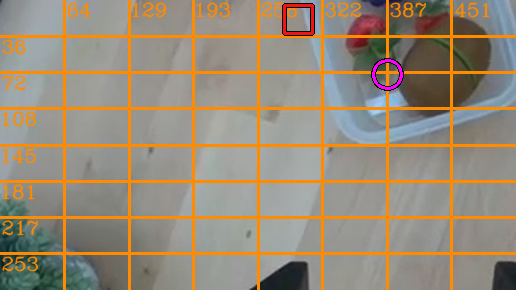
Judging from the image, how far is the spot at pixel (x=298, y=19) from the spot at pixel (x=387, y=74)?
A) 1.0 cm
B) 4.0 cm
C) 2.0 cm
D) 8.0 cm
D)

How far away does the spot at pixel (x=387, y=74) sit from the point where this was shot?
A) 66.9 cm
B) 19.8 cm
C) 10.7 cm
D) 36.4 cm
D)

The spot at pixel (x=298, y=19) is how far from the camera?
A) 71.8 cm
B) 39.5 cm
B)

